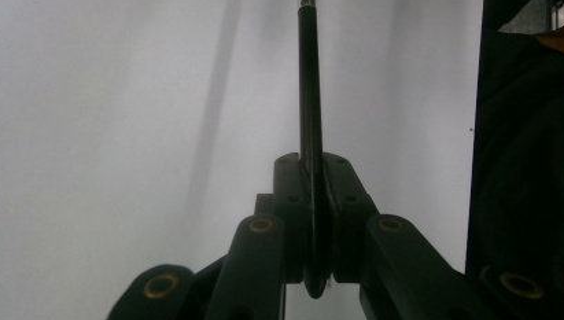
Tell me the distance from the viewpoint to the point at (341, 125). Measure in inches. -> 6.9 inches
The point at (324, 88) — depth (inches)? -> 7.0 inches
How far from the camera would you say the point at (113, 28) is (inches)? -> 6.6 inches
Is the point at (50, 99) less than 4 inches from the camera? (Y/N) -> N
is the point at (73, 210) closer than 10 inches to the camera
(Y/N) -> Y
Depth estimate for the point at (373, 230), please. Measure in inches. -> 2.7 inches
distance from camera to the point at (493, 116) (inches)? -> 9.7 inches
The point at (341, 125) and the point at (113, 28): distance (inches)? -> 5.6 inches
